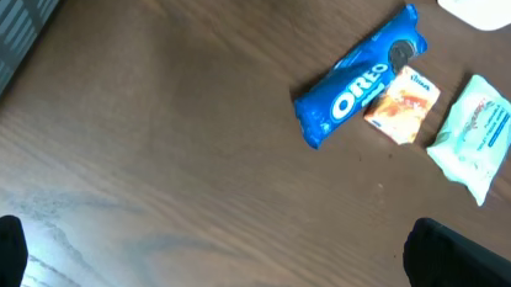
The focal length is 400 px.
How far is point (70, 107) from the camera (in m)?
0.377
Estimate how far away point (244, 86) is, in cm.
41.8
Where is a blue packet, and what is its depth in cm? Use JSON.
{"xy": [362, 73], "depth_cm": 41.3}
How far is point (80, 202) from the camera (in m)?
0.369
